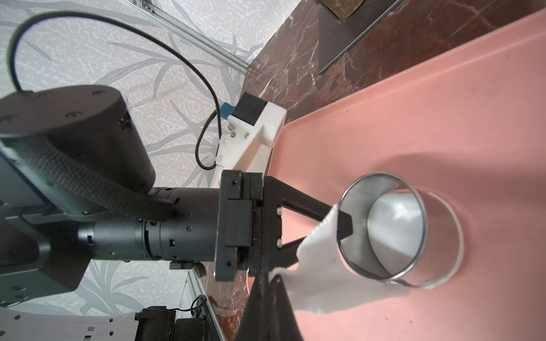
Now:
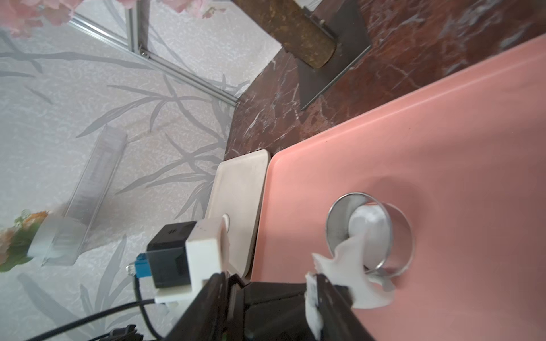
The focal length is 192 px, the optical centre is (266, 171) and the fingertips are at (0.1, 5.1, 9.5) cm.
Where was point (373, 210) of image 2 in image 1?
[404, 200]
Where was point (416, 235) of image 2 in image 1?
[466, 235]
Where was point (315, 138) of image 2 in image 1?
[333, 107]
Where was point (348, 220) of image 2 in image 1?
[368, 210]
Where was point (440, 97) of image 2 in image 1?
[533, 40]
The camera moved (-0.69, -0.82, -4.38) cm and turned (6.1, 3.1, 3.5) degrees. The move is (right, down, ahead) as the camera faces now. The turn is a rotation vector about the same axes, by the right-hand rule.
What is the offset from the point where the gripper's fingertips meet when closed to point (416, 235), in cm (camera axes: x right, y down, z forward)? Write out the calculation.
In image 1: (466, 235)
Lens distortion: small
Corrected for the turn = (466, 235) rotated by (-6.1, -3.1, -3.5) degrees = (456, 242)
Shift in x = 456 - 416 = 40 px
Pixels from centre = 456 - 266 = 190 px
Depth = (focal length * move right - pixels from centre * move ahead) / shift = (192 * (-0.69) - 190 * (-4.38)) / 40 = (-132.48 - (-832.2)) / 40 = 699.72 / 40 = 17.5 cm
Right of the camera ~ 13.7 cm
Down from the camera ~ 5.4 cm
From the fingertips = (right, down, depth) - fingertips = (13.7, 5.4, 17.5) - (0.1, 5.1, 9.5) = (13.6, 0.3, 8.0) cm
Between the fingers? no
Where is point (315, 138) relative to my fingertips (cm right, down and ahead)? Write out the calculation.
In image 1: (333, 107)
Lens distortion: small, but non-square pixels can throw off triangulation
Estimated depth ~ 30.6 cm
Right of the camera ~ 7.8 cm
Down from the camera ~ -4.9 cm
From the fingertips = (right, down, depth) - fingertips = (7.8, -4.9, 30.6) - (0.1, 5.1, 9.5) = (7.7, -10.0, 21.1) cm
Between the fingers? no
